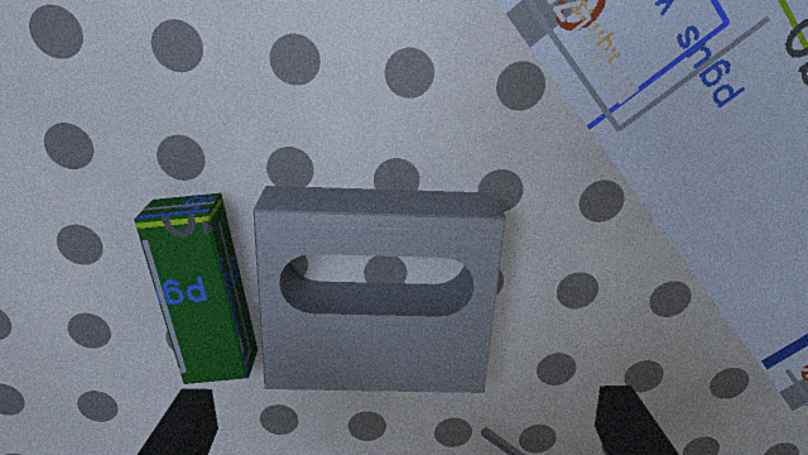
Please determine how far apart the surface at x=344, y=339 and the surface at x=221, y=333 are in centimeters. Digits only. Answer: 4
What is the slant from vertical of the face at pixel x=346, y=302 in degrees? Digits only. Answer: 0
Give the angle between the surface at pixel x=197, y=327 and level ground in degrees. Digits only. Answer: 0
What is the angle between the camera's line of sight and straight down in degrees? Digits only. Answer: 24
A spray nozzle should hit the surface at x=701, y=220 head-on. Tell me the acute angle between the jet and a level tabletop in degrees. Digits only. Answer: 90
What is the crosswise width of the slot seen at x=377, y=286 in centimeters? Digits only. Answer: 2
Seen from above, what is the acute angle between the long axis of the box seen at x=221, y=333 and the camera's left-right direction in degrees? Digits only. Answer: 85
